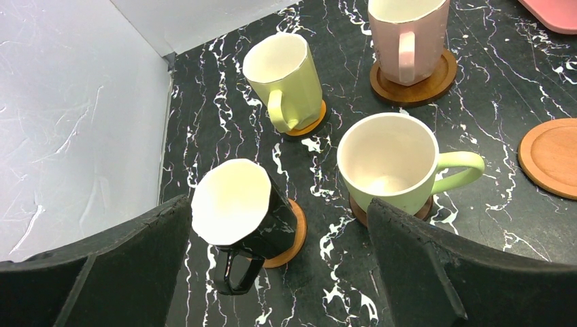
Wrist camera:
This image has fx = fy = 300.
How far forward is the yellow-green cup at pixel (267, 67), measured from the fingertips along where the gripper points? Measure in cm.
~24.6 cm

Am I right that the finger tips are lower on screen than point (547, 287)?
no

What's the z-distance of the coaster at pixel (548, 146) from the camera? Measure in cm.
~29.6 cm

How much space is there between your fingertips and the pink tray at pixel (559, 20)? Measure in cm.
~44.6 cm

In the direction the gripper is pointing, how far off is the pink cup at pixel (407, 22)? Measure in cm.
~21.7 cm

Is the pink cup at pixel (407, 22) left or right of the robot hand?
right

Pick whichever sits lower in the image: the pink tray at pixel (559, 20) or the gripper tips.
the gripper tips

